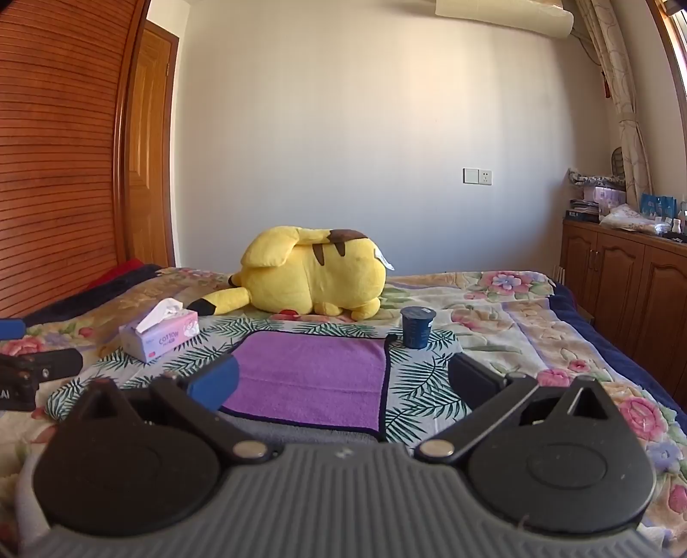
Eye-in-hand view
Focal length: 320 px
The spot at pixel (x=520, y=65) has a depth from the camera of 1.36 m.
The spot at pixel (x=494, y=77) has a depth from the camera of 1.42 m.
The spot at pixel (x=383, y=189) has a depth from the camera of 1.71 m.
